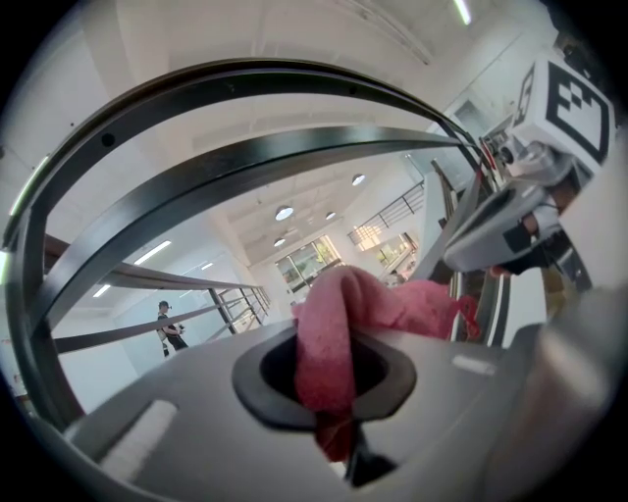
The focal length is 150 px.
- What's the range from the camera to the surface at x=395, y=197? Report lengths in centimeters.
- 516.4 centimeters
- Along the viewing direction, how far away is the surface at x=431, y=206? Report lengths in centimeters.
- 275.5 centimeters
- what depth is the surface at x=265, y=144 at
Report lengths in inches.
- 4.1 inches
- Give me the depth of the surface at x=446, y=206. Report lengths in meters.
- 2.772 meters
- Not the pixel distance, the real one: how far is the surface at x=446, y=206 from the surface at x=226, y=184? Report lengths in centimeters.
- 423.7 centimeters
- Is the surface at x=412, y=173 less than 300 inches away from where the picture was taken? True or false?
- true
